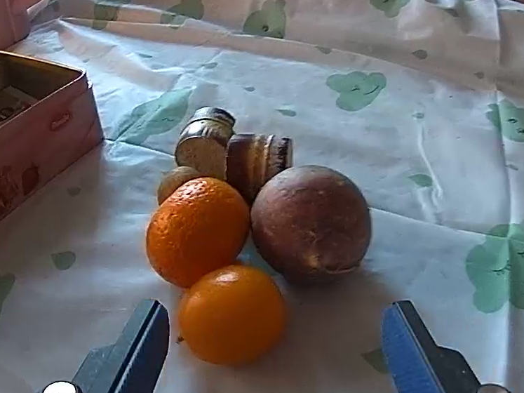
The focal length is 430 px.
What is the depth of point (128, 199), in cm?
22.3
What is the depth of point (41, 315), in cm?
16.5
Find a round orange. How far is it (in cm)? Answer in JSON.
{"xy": [199, 231], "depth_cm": 15.9}
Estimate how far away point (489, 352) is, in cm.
14.9
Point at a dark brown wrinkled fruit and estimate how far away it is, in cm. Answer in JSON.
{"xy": [312, 227], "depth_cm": 15.6}
